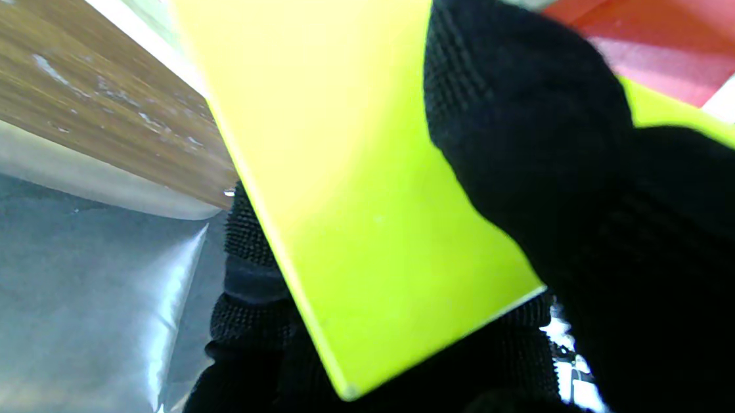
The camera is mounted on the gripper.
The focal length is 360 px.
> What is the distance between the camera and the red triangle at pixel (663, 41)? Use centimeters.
Estimated at 6.6 centimeters.
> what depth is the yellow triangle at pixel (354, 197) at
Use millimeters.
It's roughly 81 millimeters from the lens.
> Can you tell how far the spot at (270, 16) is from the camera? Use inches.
Roughly 3.4 inches from the viewpoint.
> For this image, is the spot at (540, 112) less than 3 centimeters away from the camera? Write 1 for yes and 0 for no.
0
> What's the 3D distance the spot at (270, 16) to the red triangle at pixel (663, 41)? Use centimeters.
~8.2 centimeters
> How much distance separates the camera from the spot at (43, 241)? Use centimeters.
The spot at (43, 241) sits about 29.0 centimeters away.
